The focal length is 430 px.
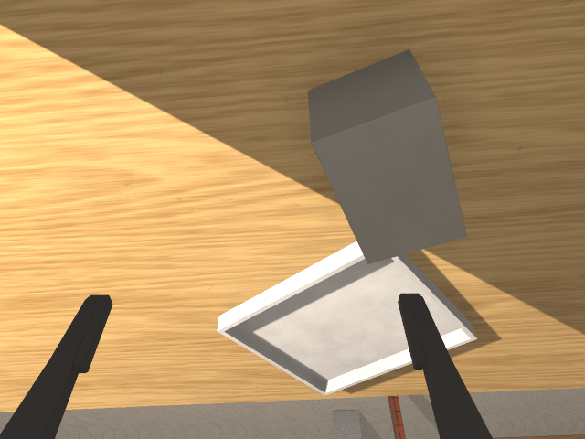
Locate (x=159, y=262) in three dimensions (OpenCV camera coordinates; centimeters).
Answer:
(-10.2, 3.2, 32.6)

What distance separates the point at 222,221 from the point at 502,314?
0.256 meters

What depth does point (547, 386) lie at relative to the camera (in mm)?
459

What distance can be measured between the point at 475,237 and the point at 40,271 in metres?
0.331

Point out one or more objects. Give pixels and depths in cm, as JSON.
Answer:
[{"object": "block", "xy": [387, 157], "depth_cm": 19.8}, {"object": "tray", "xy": [341, 320], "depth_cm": 37.2}]

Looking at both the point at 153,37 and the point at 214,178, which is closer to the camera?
the point at 153,37

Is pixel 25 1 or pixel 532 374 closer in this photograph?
pixel 25 1

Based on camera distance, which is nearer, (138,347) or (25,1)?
(25,1)

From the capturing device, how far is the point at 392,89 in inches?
7.75

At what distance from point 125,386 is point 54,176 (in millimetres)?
279

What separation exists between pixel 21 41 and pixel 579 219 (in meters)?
0.357

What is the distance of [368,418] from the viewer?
228.6 cm

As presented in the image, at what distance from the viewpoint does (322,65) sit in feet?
0.735

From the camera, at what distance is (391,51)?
0.719 feet

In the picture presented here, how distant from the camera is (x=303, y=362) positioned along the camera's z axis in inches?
16.51

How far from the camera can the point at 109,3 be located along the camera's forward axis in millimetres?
204

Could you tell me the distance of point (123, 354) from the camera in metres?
0.414

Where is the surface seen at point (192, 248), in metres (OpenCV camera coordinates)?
(-0.074, 0.021, 0.316)
